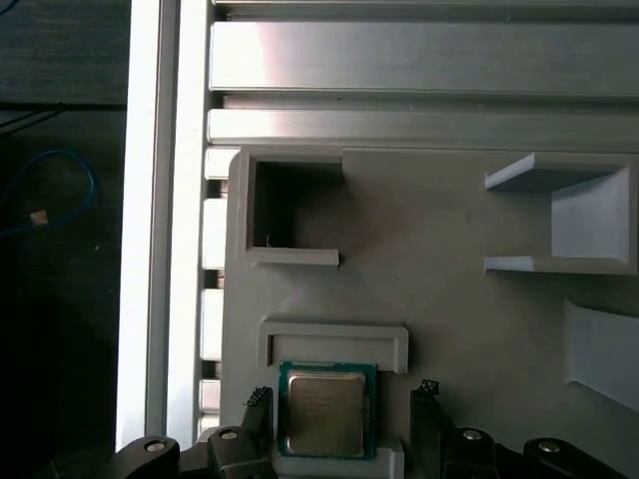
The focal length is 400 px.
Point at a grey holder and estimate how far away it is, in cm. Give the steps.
Location: (593, 195)
Edges: (560, 272), (562, 156)
Apparent size = sqrt((562 - 560)**2 + (272 - 156)**2) = 116 px
Actual size ~ 3.7 cm
Distance = focal length * actual size / apparent size = 400 * 3.7 / 116 = 12.8 cm
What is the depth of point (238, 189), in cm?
16.8
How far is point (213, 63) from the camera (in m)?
0.177
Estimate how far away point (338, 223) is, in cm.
16.7
